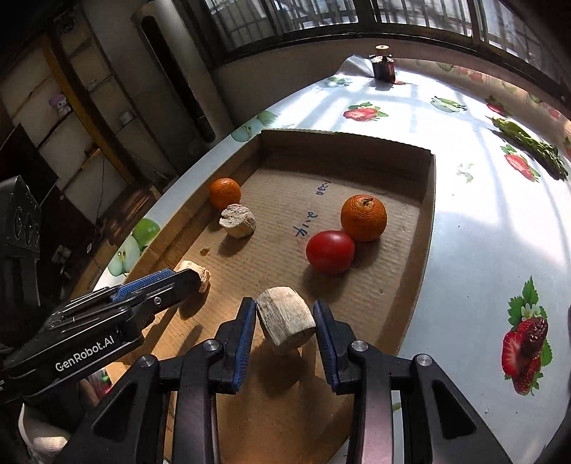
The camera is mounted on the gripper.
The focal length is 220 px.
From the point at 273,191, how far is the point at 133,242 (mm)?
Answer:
The distance is about 184 mm.
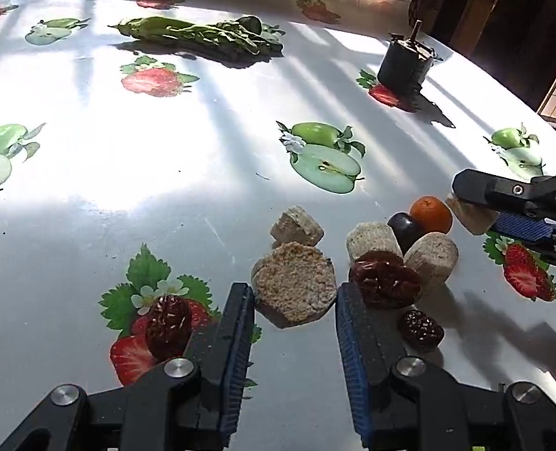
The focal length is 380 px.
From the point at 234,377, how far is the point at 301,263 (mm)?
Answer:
The distance is about 53 mm.
